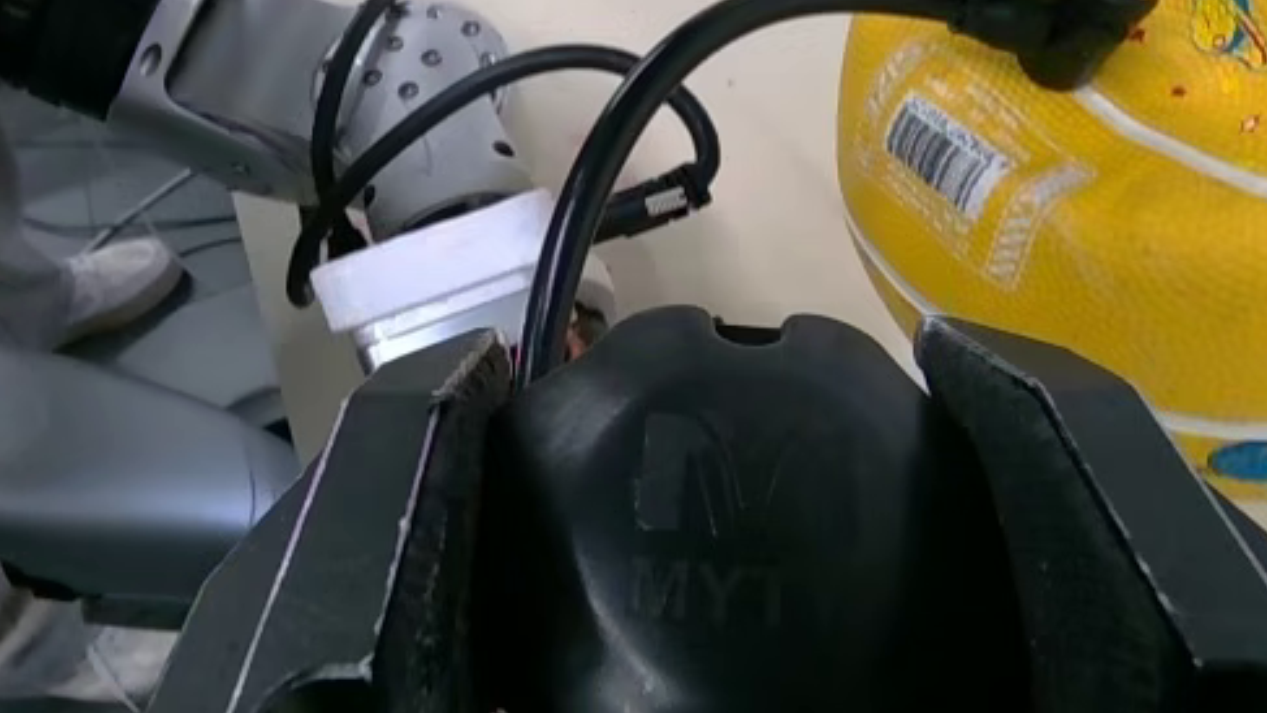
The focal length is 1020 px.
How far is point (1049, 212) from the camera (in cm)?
20.7
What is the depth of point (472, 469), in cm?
8.2
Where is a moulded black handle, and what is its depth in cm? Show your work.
Location: (734, 586)
Endpoints: (498, 593), (1013, 593)
Size in pixels = 1013 - 498 = 515 px
Real size ≈ 3.9 cm
Depth = focal length * real size / size in pixels = 1020 * 3.9 / 515 = 7.7 cm
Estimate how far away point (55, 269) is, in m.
1.135
